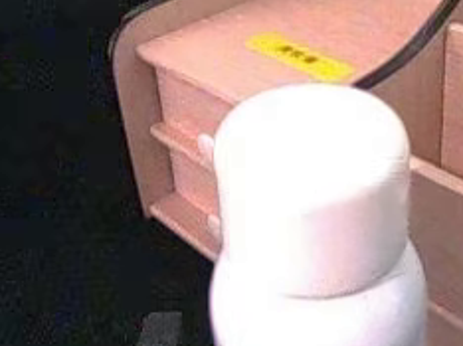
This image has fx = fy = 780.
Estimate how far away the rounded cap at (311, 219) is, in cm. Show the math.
True size: about 3.9 cm
Endpoints: (311, 86), (311, 295)
Size in pixels = 295 - 86 = 209 px
Distance = focal length * true size / size in pixels = 780 * 3.9 / 209 = 14.6 cm
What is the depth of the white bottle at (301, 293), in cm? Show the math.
True size: about 4.2 cm
Endpoints: (209, 301), (424, 283)
Size in pixels = sqrt((424 - 209)^2 + (301 - 283)^2) = 216 px
Distance = focal length * true size / size in pixels = 780 * 4.2 / 216 = 15.2 cm
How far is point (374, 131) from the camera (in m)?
0.14
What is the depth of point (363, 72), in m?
0.29
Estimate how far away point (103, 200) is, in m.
0.36
